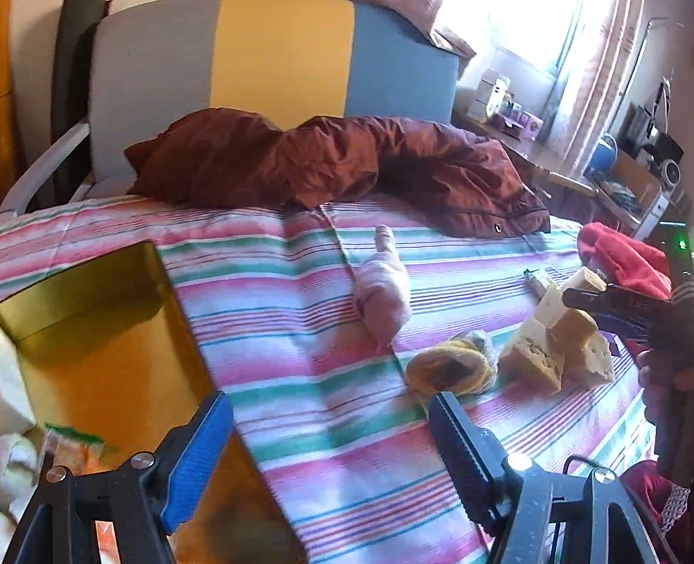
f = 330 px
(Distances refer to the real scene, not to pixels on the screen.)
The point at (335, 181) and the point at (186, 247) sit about 19.0 centimetres from each other.
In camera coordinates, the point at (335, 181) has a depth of 38.5 centimetres.
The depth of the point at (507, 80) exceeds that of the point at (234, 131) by 67.8 centimetres.
